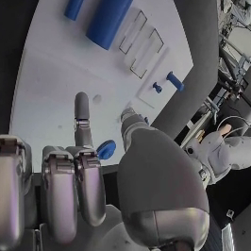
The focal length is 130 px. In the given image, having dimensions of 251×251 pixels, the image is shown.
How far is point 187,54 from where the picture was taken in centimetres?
30.3

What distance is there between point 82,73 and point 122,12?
0.083 metres

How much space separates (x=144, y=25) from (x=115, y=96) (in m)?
0.114

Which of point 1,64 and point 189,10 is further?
point 189,10

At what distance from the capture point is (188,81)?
16.34 inches

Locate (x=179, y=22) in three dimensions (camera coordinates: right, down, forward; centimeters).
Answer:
(11.6, -16.8, 21.9)

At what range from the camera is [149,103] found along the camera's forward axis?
0.327 meters

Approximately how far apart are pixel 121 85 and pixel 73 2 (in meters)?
0.148

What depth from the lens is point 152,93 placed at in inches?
11.96

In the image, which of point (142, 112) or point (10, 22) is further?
point (142, 112)

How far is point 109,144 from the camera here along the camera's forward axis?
319 mm

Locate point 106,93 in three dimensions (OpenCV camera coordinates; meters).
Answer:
(-0.033, -0.044, 0.213)

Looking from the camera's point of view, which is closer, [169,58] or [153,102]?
[169,58]

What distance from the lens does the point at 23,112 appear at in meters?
0.133

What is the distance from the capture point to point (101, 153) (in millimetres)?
317

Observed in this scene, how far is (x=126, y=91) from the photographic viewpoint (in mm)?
255

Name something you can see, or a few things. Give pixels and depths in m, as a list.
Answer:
- board (61, 68): 0.139 m
- cylinders (109, 13): 0.118 m

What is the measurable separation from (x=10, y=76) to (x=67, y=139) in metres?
0.133
